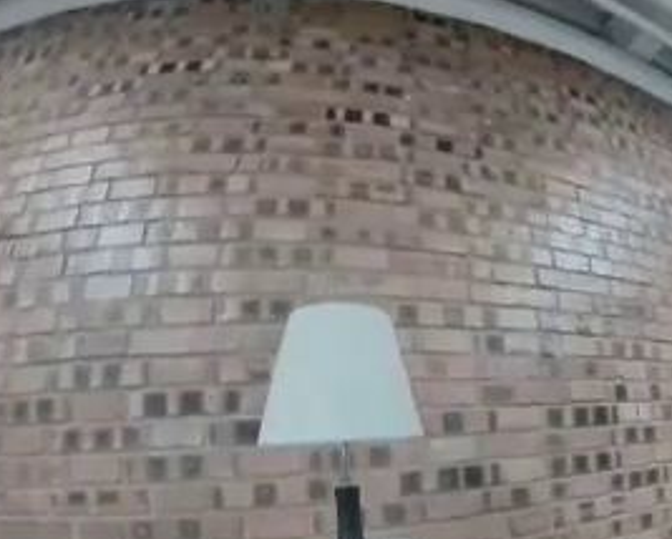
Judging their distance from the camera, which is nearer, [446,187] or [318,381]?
[318,381]

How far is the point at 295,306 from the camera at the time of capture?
835mm

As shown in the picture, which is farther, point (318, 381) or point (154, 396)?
point (154, 396)

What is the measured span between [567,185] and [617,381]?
611 mm

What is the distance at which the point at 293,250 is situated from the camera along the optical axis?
891 mm

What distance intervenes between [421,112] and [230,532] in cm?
112.0

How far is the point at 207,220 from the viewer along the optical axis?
3.029 feet

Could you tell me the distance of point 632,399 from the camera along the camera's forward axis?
0.745m

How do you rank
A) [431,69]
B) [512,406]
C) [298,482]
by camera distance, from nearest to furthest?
[298,482] < [512,406] < [431,69]

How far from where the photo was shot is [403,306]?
0.837 meters

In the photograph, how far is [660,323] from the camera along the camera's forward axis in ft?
2.793

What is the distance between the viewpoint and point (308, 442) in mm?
397

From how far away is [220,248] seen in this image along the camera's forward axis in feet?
2.928

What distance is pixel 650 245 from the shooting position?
0.972 meters

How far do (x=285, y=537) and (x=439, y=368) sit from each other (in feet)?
1.533

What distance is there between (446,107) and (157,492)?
3.877 feet

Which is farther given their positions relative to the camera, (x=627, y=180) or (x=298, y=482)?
(x=627, y=180)

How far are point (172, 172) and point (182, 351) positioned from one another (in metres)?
0.434

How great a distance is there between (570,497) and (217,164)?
3.773 feet

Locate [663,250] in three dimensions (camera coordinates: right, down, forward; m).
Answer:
(1.020, -0.149, 0.972)

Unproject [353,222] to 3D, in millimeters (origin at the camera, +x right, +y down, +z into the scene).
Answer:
(38, -106, 926)

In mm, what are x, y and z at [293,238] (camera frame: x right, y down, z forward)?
(-93, -69, 904)

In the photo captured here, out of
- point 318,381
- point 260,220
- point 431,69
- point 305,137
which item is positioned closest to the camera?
point 318,381
